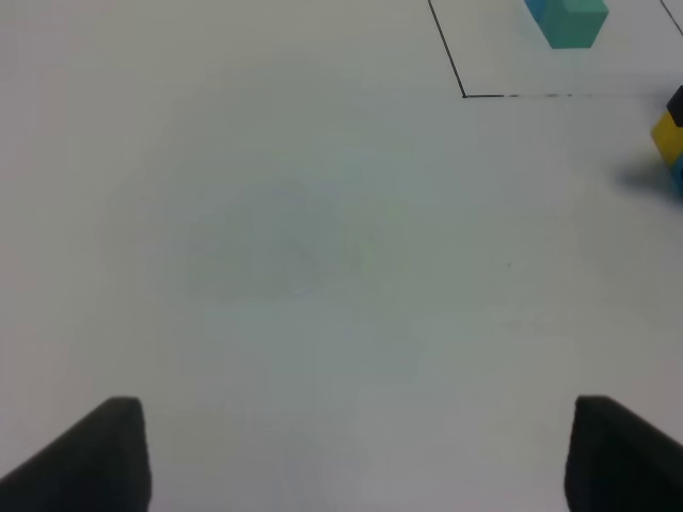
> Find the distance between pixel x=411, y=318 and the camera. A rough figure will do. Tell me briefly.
40cm, roughly.
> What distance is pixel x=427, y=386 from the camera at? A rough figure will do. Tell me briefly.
Estimated at 37cm.
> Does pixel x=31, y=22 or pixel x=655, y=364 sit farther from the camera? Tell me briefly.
Farther: pixel x=31, y=22
